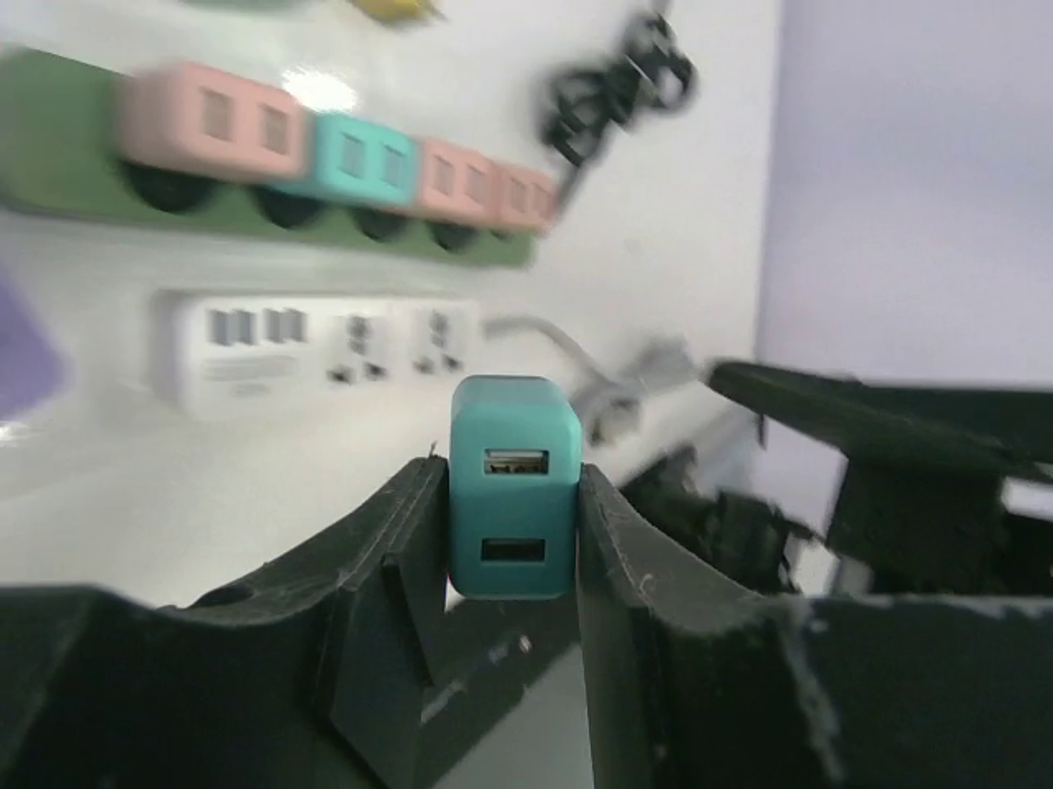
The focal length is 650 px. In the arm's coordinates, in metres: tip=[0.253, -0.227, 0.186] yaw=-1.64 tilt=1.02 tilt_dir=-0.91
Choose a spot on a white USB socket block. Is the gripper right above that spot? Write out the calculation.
White USB socket block: at (236, 354)
Going straight down, the gripper lands at: (213, 369)
Offset right in the picture ≈ 0.010 m
Offset up in the picture ≈ 0.004 m
Picture right, in the arm's axes = (cos(yaw), sin(yaw)) = (cos(-1.64), sin(-1.64)) = (-0.069, -0.998)
Picture up, in the arm's axes = (-sin(yaw), cos(yaw)) = (0.998, -0.069)
Move = offset right × picture right + offset up × picture up = 0.010 × (-0.069, -0.998) + 0.004 × (0.998, -0.069) = (0.003, -0.010) m
New position = tip + move = (0.253, -0.227) + (0.003, -0.010) = (0.256, -0.237) m
Distance to move = √(0.003² + (-0.010)²) = 0.010 m
Lined up (within 0.02 m)? 0.010 < 0.02, so yes
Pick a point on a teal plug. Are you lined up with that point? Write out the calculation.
Teal plug: at (514, 428)
Going straight down, the gripper lands at: (213, 369)
Offset right in the picture ≈ -0.014 m, ignoring height (the point only appears right of the landing spot because of the viewpoint)
Offset up in the picture ≈ 0.017 m, ignoring height (the point only appears below the landing spot because of the viewpoint)
Picture right, in the arm's axes = (cos(yaw), sin(yaw)) = (cos(-1.64), sin(-1.64)) = (-0.069, -0.998)
Picture up, in the arm's axes = (-sin(yaw), cos(yaw)) = (0.998, -0.069)
Move = offset right × picture right + offset up × picture up = -0.014 × (-0.069, -0.998) + 0.017 × (0.998, -0.069) = (0.018, 0.013) m
New position = tip + move = (0.253, -0.227) + (0.018, 0.013) = (0.271, -0.214) m
Distance to move = √(0.018² + 0.013²) = 0.022 m
Lined up (within 0.02 m)? 0.022 ≥ 0.02, so no
